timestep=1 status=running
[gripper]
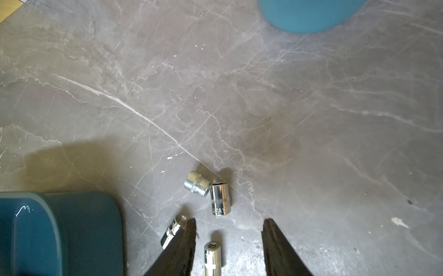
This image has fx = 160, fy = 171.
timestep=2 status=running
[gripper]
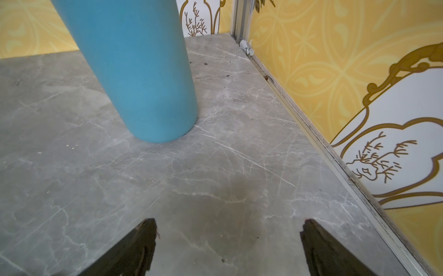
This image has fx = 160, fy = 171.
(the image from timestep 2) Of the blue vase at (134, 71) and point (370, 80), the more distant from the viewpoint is point (370, 80).
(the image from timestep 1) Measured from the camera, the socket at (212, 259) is 144 mm away.
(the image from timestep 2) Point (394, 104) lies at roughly 193 mm from the camera.
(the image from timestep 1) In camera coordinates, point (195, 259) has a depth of 162 mm.
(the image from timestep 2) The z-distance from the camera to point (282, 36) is 333 mm.
